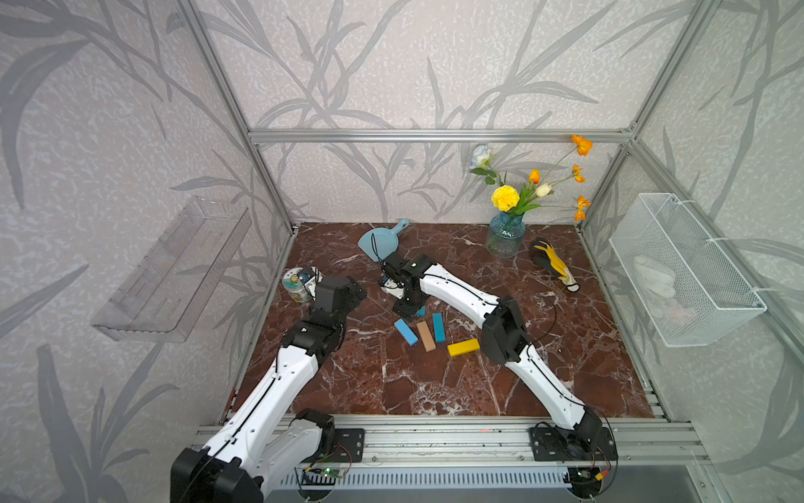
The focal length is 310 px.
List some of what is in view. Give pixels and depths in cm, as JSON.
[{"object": "yellow and orange artificial flowers", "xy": [513, 192], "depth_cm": 88.7}, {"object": "long yellow block", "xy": [455, 348], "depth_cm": 91.1}, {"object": "aluminium front rail", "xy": [447, 442], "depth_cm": 76.7}]
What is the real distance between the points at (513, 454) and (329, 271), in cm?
77.7
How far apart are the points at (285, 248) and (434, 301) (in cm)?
64.6
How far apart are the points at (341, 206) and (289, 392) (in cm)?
83.4
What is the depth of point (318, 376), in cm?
86.4
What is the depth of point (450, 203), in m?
1.201
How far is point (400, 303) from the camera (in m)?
0.870
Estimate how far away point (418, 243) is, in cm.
117.7
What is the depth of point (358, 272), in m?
1.096
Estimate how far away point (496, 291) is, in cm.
104.5
